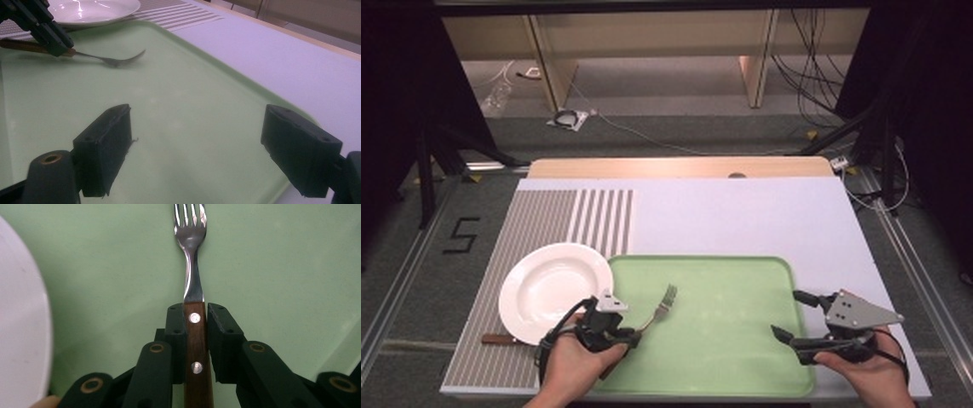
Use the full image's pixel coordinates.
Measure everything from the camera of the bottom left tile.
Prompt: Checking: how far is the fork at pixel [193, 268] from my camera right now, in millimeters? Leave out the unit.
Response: 117

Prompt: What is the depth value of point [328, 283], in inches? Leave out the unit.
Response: 6.8

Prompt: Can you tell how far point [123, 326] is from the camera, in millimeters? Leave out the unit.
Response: 127

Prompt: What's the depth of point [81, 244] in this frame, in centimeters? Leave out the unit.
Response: 14.0

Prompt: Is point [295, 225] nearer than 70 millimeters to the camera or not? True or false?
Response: false

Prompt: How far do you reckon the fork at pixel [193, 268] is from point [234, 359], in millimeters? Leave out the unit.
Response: 63

